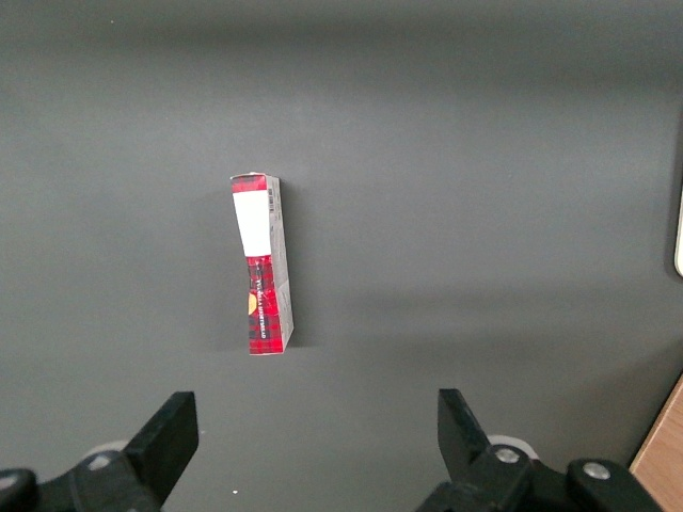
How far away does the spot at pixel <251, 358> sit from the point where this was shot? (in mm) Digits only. 574
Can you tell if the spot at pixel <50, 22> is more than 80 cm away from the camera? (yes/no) No
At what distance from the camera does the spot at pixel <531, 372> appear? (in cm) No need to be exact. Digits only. 57
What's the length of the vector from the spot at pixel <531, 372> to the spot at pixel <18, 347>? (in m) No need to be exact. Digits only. 0.71
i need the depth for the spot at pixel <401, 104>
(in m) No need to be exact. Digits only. 0.51
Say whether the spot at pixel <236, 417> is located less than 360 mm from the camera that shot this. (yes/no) No
